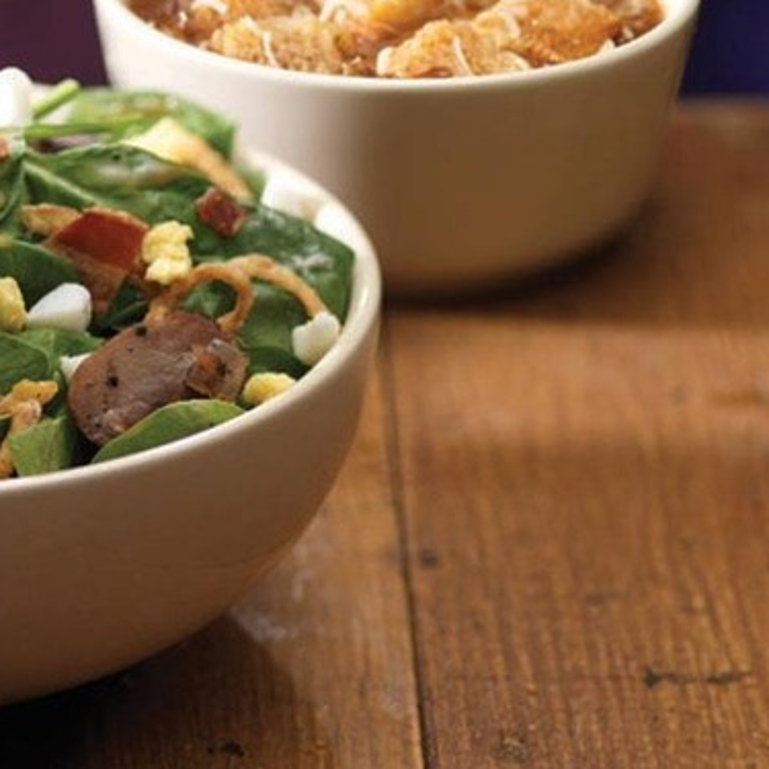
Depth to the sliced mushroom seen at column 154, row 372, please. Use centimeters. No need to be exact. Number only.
62
